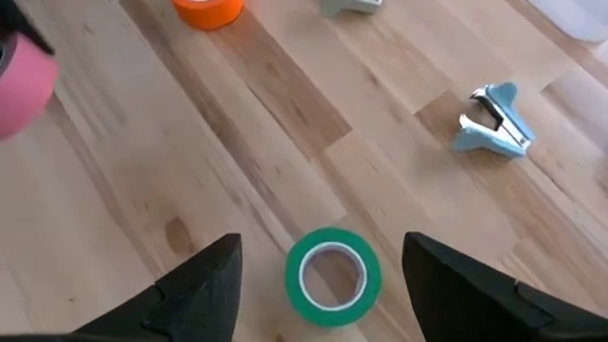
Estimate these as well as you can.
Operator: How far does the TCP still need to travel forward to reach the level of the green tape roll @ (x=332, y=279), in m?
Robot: The approach-axis offset between the TCP and the green tape roll @ (x=332, y=279) is 0.13 metres.
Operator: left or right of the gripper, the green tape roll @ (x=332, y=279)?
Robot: In the photo, the green tape roll @ (x=332, y=279) is found to the right of the gripper.
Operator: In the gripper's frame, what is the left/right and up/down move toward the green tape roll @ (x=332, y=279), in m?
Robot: In the end effector's frame, pointing the fingers straight at the green tape roll @ (x=332, y=279) calls for a shift of 0.02 metres to the right and 0.10 metres down.
